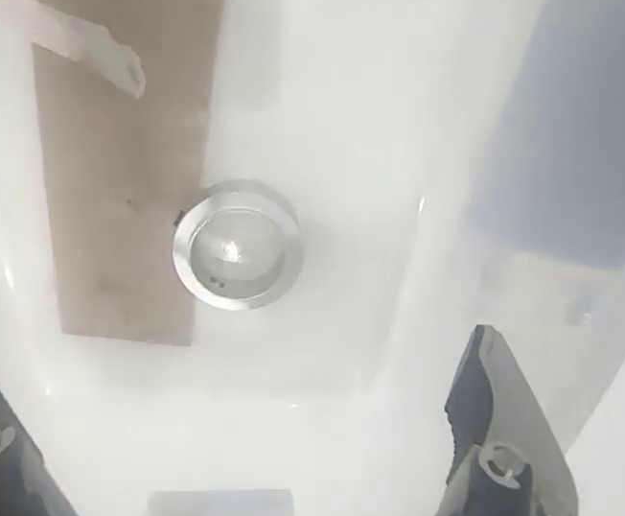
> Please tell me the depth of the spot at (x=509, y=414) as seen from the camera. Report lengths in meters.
It's 0.098 m away.
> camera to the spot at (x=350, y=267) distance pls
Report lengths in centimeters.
I'd say 20.1 cm.
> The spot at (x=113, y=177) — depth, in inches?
Approximately 6.8 in.
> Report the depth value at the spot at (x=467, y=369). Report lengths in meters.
About 0.113 m from the camera.
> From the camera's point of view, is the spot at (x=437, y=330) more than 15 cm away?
yes
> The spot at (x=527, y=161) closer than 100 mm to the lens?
no
